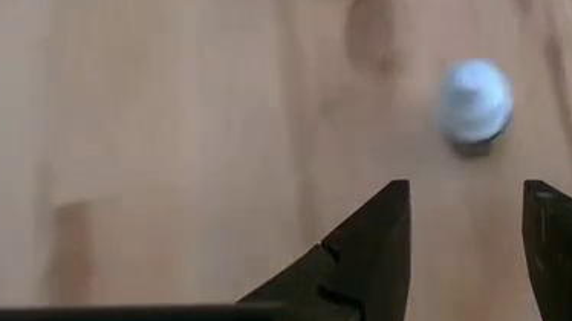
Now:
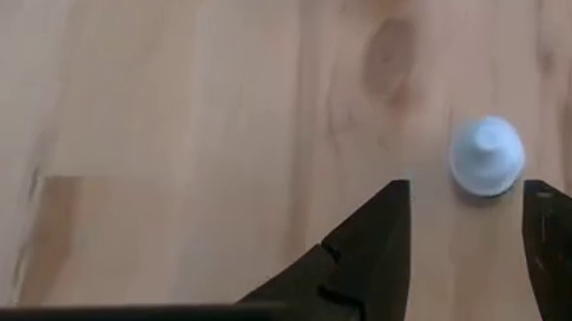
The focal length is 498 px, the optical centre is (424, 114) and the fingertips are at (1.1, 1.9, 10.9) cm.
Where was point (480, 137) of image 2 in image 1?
[463, 77]
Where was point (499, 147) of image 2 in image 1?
[484, 85]
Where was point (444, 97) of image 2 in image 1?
[429, 55]
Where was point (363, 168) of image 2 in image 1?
[362, 139]
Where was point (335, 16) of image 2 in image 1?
out of view
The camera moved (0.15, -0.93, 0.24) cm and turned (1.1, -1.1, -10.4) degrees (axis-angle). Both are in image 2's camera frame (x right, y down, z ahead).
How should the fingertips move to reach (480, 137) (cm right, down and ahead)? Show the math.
Match in image 1: (463, 77)
Lens distortion: small
With the camera's turn undone = (463, 77) rotated by (-1.1, 1.1, 10.4) degrees = (478, 95)
Disparity in y = 95 - 137 = -42 px
Pixels from centre = 95 - 114 = -19 px
Depth = (focal length × move down - pixels from centre × move ahead) / disparity = (498 × (-0.93) - (-19) × 0.24) / (-42) = (-463.14 - (-4.56)) / (-42) = -458.58 / (-42) = 10.9 cm
Right of the camera = (x - centre x) × depth / focal length = (480 - 424) × 10.9 / 498 = 1.2 cm
Down from the camera = (y - centre y) × depth / focal length = (137 - 114) × 10.9 / 498 = 0.5 cm
From the fingertips = (right, down, depth) - fingertips = (1.2, 0.5, 10.9) - (1.1, 1.9, 10.9) = (0.1, -1.4, 0.0) cm
Between the fingers? maybe
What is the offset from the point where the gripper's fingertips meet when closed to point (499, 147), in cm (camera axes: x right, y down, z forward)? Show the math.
Match in image 1: (484, 85)
Lens distortion: small
With the camera's turn undone = (484, 85) rotated by (-1.1, 1.1, 10.4) degrees = (497, 107)
Disparity in y = 107 - 147 = -40 px
Pixels from centre = 107 - 114 = -7 px
Depth = (focal length × move down - pixels from centre × move ahead) / disparity = (498 × (-0.93) - (-7) × 0.24) / (-40) = (-463.14 - (-1.68)) / (-40) = -461.46 / (-40) = 11.5 cm
Right of the camera = (x - centre x) × depth / focal length = (499 - 424) × 11.5 / 498 = 1.7 cm
Down from the camera = (y - centre y) × depth / focal length = (147 - 114) × 11.5 / 498 = 0.8 cm
From the fingertips = (right, down, depth) - fingertips = (1.7, 0.8, 11.5) - (1.1, 1.9, 10.9) = (0.6, -1.1, 0.6) cm
Between the fingers? maybe
